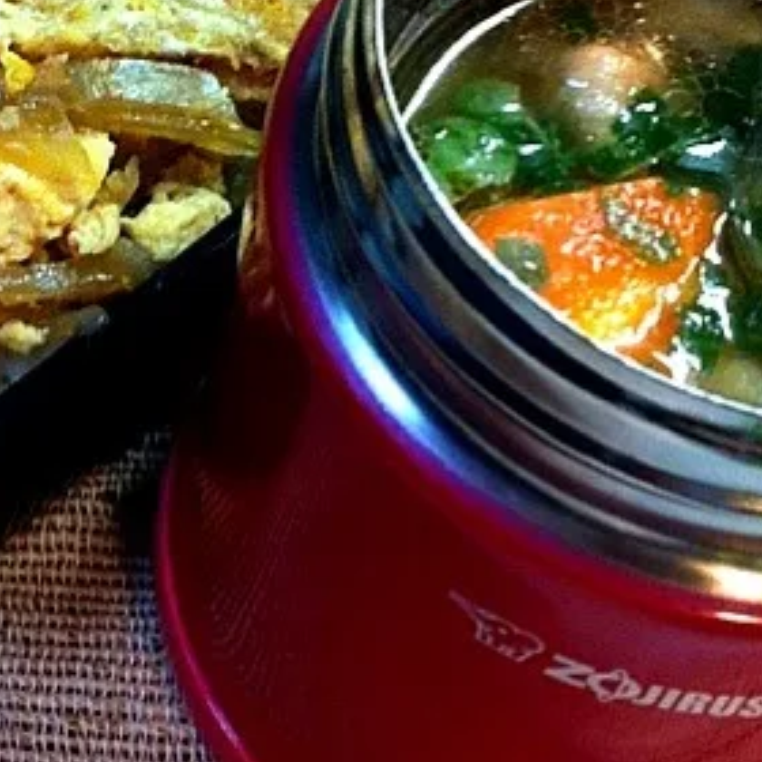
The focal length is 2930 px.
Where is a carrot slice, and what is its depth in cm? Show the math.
Pixel: (608, 257)
Opposite edges: (469, 227), (698, 270)
Size in pixels = √((698 − 469)² + (270 − 227)²) = 233 px
Physical size ≈ 2.7 cm
Distance from the camera = focal length × physical size / size in pixels = 2930 × 2.7 / 233 = 34.0 cm
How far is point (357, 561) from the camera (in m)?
0.340
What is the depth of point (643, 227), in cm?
34.3
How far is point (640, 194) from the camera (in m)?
0.346
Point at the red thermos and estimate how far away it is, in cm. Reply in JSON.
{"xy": [526, 469], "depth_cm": 31.4}
